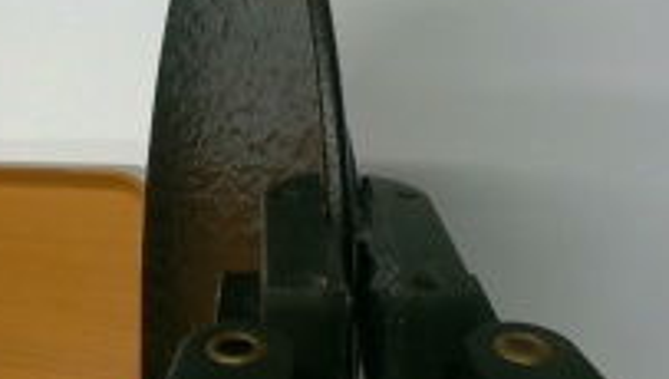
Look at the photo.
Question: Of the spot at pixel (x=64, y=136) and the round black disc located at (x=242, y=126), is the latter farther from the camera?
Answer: No.

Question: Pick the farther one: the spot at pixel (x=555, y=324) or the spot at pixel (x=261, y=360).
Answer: The spot at pixel (x=555, y=324).

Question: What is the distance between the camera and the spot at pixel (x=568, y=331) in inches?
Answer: 10.3 in.

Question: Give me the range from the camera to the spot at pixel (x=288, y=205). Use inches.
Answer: 3.9 in.

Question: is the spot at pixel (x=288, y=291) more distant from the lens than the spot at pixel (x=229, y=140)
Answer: No.

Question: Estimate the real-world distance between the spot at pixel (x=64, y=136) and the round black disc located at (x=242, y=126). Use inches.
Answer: 9.1 in.

